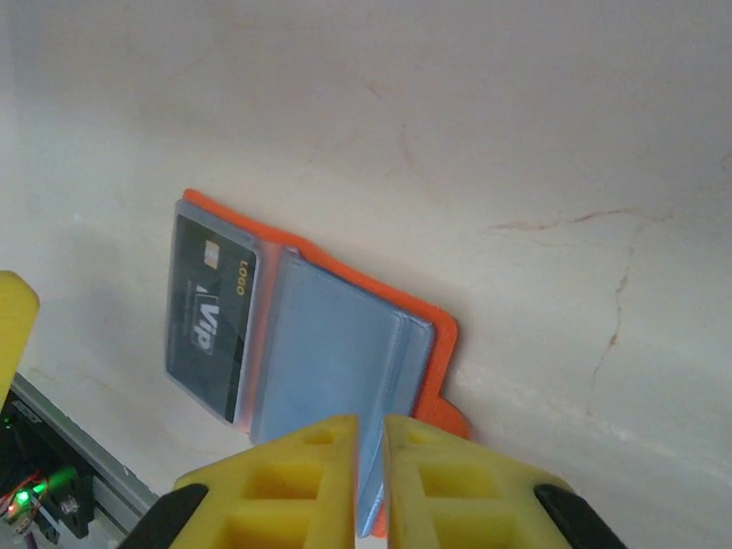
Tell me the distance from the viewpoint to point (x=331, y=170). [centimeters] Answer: Around 16.4 cm.
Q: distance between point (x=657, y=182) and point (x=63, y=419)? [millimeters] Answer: The distance is about 422 mm.
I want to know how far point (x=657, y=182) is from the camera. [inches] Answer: It's roughly 4.3 in from the lens.
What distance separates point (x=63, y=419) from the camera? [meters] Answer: Roughly 0.356 m.
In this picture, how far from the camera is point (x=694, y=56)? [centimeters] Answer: Maybe 10.2 cm.
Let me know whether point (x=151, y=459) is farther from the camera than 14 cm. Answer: Yes
